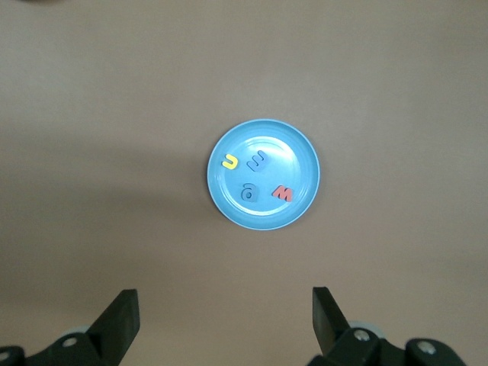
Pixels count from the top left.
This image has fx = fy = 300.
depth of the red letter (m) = 0.539
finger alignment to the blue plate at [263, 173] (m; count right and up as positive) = [0.046, 0.036]
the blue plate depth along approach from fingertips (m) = 0.377
